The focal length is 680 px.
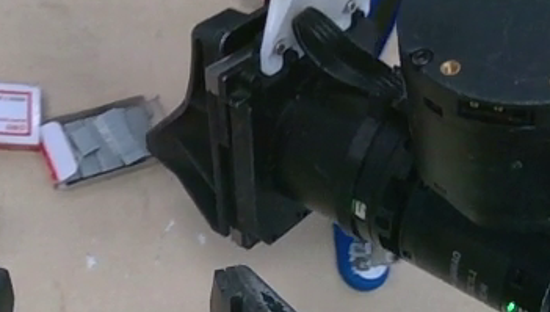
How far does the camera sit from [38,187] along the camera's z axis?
0.376 meters

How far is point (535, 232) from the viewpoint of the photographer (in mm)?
192

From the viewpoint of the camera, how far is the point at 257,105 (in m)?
0.244

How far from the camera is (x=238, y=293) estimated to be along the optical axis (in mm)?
126

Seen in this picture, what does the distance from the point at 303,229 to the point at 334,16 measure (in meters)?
0.218

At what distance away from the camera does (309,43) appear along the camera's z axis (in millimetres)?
239

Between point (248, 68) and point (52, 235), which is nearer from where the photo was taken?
point (248, 68)

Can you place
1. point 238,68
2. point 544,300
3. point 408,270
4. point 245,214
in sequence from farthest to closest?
point 408,270 → point 245,214 → point 238,68 → point 544,300

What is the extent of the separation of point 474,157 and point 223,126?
0.352ft

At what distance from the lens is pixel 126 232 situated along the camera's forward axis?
0.393 meters

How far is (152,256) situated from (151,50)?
0.134 metres

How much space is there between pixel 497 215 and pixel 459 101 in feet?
0.140

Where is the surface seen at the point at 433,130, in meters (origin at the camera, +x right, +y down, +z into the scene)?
(0.037, -0.006, 0.171)

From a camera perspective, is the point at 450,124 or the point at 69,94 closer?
the point at 450,124

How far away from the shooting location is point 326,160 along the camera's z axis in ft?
0.794

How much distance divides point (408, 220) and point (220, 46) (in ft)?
0.287

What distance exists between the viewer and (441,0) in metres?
0.168

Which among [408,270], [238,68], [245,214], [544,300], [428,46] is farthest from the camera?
[408,270]

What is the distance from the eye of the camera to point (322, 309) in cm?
44.0

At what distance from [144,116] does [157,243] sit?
78 millimetres

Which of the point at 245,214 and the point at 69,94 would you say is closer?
the point at 245,214

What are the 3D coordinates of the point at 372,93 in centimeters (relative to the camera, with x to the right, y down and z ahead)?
(3.2, -2.1, 24.1)

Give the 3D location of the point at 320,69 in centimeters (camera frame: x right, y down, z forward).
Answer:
(1.5, -3.0, 24.6)
